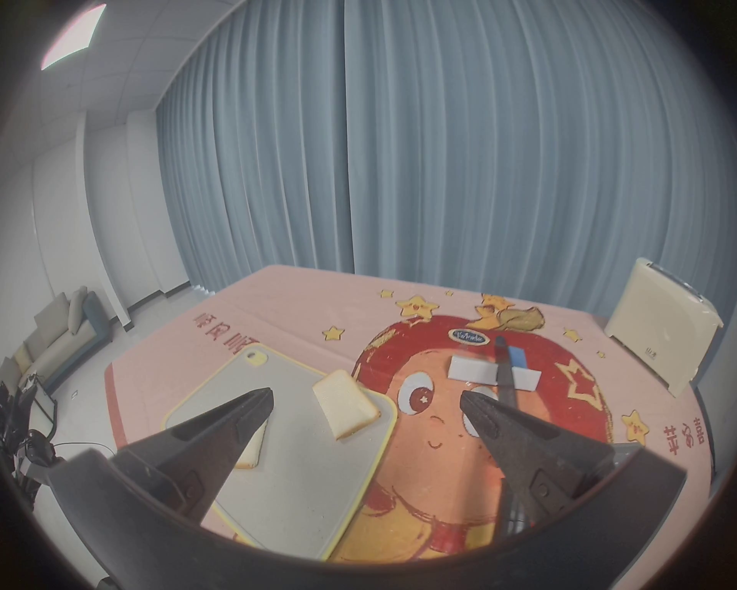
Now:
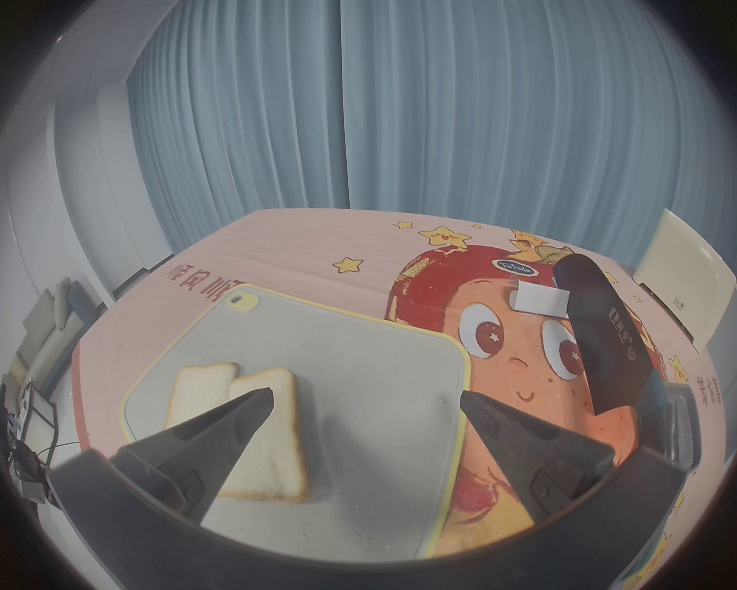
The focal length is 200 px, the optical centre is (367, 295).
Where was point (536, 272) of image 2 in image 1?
[487, 340]
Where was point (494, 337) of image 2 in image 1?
[424, 399]
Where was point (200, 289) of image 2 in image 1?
[223, 341]
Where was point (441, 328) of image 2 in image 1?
[385, 391]
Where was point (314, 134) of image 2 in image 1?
[324, 191]
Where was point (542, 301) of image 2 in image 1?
[473, 371]
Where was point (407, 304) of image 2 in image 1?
[367, 370]
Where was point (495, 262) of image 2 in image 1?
[451, 332]
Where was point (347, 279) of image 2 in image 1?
[330, 346]
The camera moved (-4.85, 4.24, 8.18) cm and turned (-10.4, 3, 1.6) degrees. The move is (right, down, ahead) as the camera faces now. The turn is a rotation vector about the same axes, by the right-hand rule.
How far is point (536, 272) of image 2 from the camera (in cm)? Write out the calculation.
Match in image 1: (487, 340)
Lens distortion: too large to triangulate
Depth by eye ≈ 21.2 cm
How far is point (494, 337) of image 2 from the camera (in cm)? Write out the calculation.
Match in image 1: (424, 399)
Lens distortion: too large to triangulate
Depth by eye ≈ 14.5 cm
